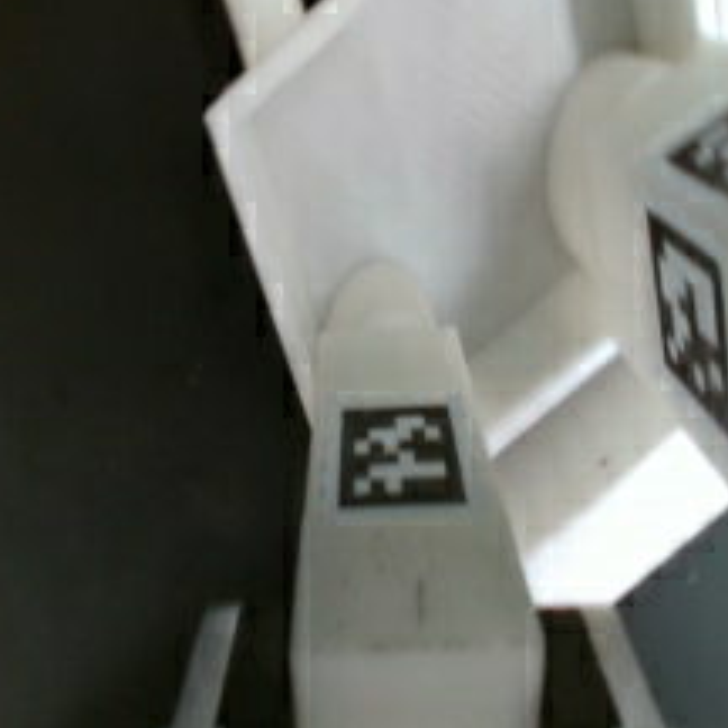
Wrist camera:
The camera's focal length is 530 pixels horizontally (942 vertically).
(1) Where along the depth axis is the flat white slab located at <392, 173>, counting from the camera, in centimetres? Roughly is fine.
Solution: Approximately 14 centimetres
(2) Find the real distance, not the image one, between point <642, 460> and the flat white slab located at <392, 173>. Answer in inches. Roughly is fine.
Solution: Approximately 3 inches
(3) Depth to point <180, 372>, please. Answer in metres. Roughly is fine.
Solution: Approximately 0.15 metres
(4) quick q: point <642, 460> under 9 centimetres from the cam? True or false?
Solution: False
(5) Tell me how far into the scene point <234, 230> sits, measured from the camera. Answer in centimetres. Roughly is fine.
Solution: Approximately 14 centimetres
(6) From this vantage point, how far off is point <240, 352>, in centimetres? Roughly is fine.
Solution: Approximately 15 centimetres
